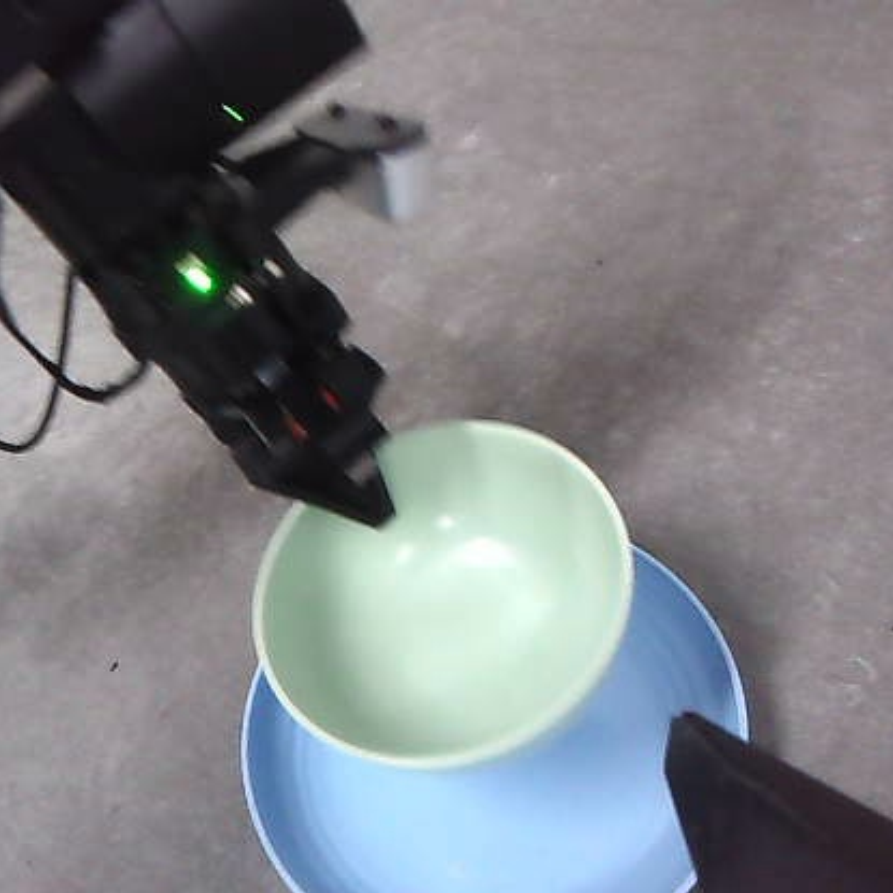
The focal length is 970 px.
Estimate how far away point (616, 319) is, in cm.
53.0
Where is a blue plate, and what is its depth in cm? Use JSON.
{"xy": [519, 866], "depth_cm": 37.0}
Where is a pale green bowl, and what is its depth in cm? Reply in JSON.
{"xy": [433, 640], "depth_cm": 37.4}
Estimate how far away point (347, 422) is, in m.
0.340
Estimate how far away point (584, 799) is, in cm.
37.9
